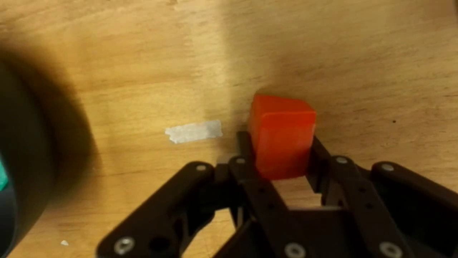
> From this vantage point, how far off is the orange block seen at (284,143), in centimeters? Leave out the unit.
14.0
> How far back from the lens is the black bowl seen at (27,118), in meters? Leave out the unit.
0.160
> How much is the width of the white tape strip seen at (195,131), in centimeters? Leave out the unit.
1.3
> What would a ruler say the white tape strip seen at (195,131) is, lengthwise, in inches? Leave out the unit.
1.6
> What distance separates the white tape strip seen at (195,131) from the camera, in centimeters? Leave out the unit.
18.7
